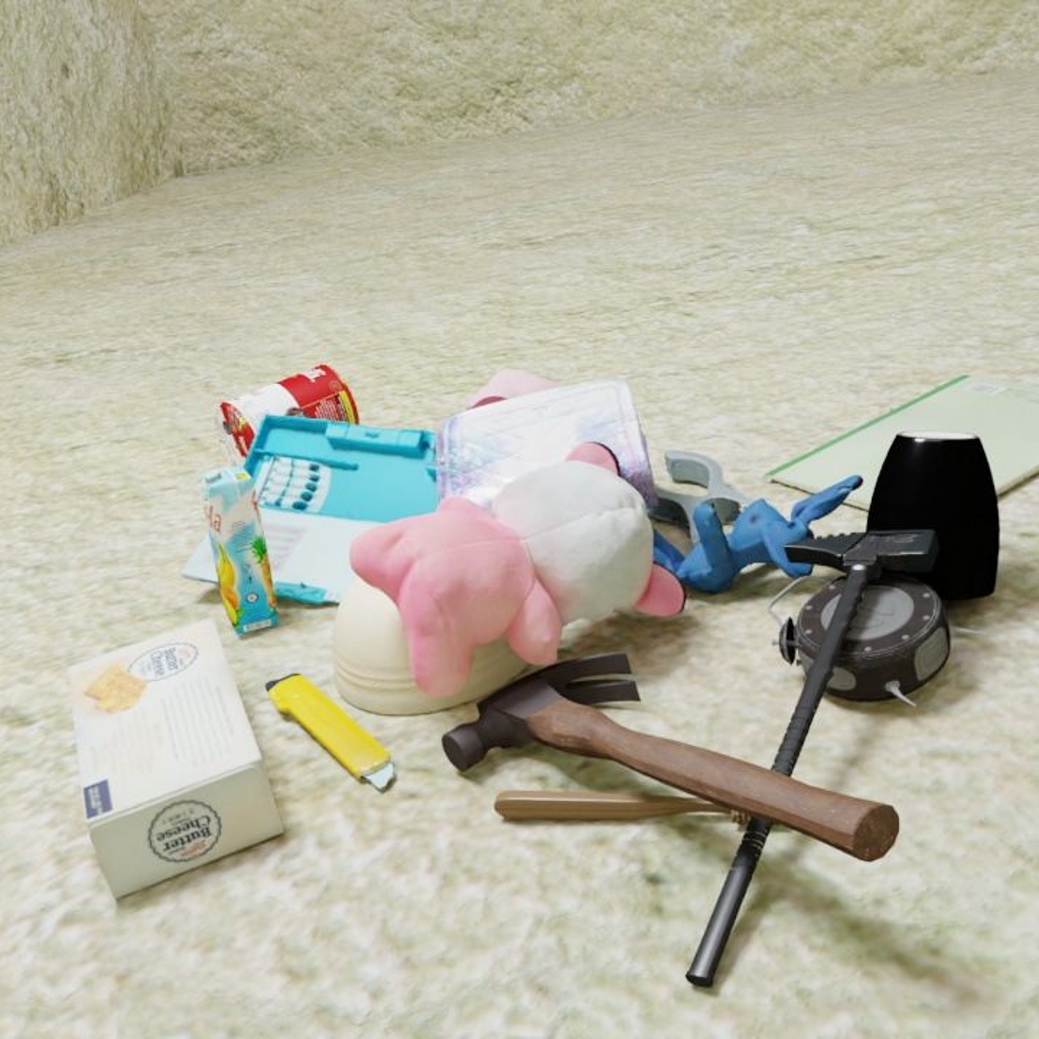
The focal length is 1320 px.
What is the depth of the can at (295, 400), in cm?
132.5
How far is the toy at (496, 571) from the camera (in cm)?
85.7
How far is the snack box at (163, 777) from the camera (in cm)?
84.4
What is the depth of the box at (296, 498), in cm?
110.5
